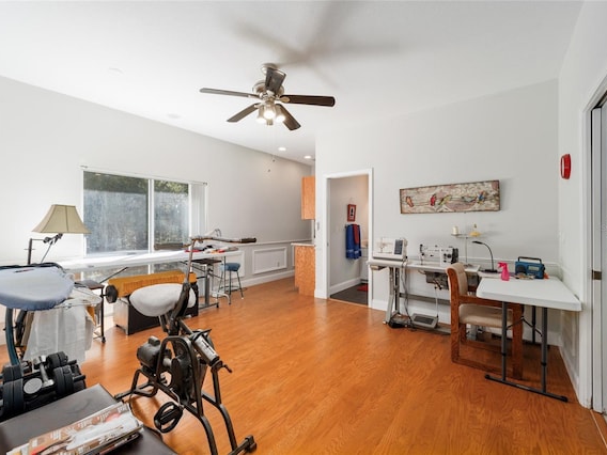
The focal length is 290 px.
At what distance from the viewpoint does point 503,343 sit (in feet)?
7.50

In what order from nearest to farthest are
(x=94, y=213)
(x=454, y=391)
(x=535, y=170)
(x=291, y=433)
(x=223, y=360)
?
1. (x=291, y=433)
2. (x=454, y=391)
3. (x=223, y=360)
4. (x=535, y=170)
5. (x=94, y=213)

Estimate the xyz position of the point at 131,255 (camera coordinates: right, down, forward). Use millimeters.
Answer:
(-2364, 389, 3979)

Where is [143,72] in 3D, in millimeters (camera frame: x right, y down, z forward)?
(-1604, -1560, 2900)

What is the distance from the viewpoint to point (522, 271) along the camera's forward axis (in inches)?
112

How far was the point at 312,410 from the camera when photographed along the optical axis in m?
1.97

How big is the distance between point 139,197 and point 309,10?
351 cm

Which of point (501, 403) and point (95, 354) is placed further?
point (95, 354)

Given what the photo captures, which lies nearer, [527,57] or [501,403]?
[501,403]

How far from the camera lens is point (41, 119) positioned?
3.28 metres

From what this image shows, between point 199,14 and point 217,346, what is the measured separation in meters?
2.91

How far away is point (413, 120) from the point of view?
12.9ft

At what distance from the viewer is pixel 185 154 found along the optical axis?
477 centimetres

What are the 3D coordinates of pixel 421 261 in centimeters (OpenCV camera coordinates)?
(142, 40, 355)

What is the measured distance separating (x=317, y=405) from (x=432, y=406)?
0.78 metres

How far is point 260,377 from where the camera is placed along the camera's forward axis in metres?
2.38

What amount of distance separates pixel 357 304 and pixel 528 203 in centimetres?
248

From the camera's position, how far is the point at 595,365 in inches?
77.2

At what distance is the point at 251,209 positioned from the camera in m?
5.98

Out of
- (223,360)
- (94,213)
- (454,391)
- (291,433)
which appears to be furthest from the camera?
(94,213)

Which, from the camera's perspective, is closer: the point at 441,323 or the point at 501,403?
the point at 501,403

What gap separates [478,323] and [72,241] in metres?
4.49

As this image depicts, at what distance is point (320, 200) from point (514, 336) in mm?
3155
